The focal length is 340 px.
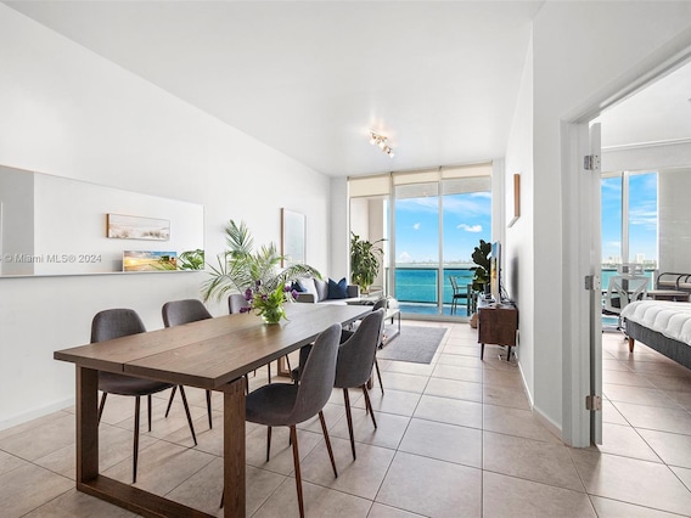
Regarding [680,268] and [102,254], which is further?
[680,268]

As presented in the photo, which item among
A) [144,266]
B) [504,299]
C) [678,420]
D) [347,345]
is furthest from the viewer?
[504,299]

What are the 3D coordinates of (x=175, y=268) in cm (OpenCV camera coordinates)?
(-180, 10, 353)

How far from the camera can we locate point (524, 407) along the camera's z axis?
2741mm

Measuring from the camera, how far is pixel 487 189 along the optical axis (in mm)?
6406

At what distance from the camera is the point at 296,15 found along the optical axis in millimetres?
2427

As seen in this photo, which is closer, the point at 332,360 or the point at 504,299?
the point at 332,360

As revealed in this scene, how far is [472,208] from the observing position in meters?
6.94

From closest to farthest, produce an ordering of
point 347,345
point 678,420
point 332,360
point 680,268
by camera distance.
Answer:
point 332,360 → point 347,345 → point 678,420 → point 680,268

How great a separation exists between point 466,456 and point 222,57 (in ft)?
11.7

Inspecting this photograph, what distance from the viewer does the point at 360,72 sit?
10.5 ft

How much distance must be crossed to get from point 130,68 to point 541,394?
14.4 feet

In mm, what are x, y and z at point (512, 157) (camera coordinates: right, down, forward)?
(2116, -1289, 4383)

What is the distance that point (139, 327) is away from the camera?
2.23 metres

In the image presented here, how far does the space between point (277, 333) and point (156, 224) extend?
83.1 inches

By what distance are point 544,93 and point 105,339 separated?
11.1 feet

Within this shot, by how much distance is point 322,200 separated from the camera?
7.04 m

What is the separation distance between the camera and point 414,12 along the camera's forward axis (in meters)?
2.43

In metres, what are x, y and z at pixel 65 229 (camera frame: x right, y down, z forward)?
(-2.22, -0.24, 2.61)

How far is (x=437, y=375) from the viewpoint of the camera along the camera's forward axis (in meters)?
3.50

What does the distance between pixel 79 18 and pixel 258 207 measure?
2841mm

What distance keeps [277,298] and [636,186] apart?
6147 mm

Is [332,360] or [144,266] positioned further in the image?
[144,266]
